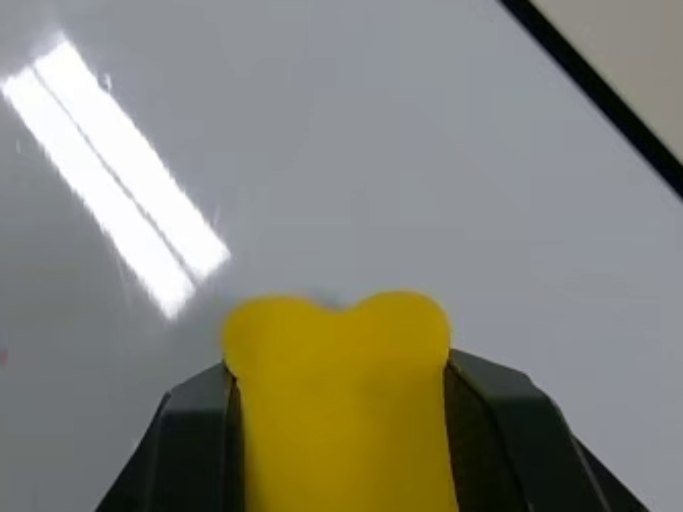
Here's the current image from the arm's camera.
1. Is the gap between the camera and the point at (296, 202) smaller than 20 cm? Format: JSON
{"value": true}
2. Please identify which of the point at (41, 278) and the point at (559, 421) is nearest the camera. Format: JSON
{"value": "point at (559, 421)"}
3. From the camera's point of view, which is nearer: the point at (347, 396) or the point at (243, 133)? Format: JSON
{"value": "point at (347, 396)"}
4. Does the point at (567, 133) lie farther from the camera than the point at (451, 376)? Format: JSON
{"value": true}
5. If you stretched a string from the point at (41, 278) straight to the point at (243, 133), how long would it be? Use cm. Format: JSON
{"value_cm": 4.1}
